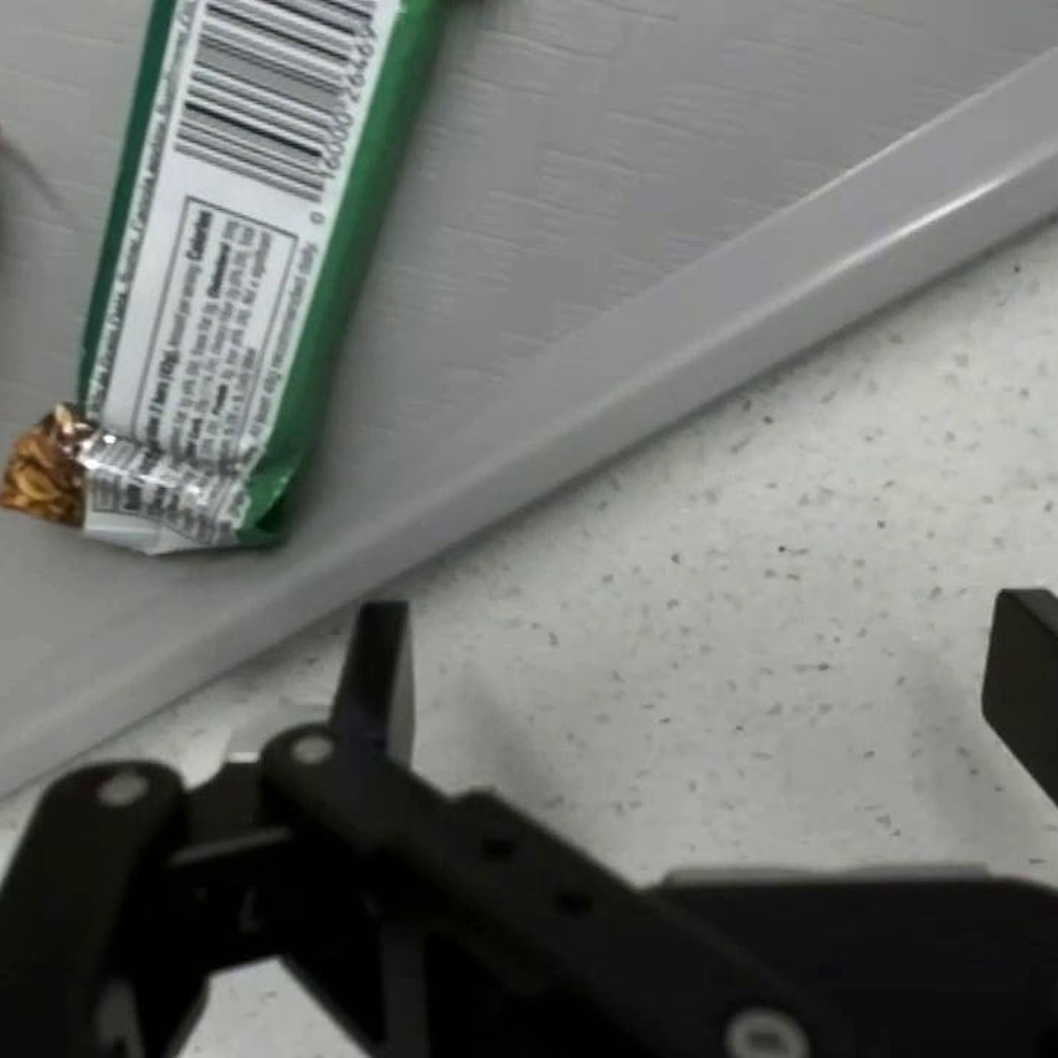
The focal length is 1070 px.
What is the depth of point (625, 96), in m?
0.185
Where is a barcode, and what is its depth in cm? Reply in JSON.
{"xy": [263, 127], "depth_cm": 17.1}
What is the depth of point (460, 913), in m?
0.086
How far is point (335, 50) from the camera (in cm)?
16.6
